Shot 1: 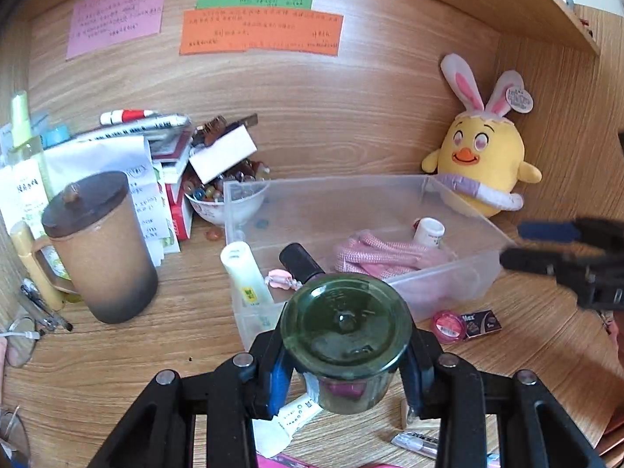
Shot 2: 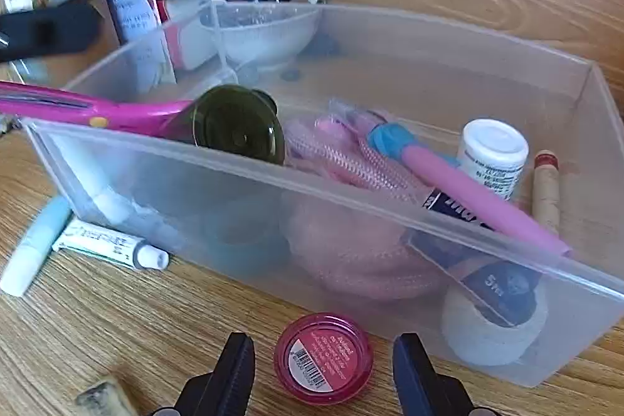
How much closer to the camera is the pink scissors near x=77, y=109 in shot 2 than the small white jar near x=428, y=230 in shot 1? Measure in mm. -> 129 mm
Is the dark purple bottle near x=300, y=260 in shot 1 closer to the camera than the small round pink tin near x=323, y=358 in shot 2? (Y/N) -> N
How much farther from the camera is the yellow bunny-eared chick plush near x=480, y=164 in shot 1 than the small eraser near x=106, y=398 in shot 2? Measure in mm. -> 227 mm
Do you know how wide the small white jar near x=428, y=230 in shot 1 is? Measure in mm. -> 30 mm
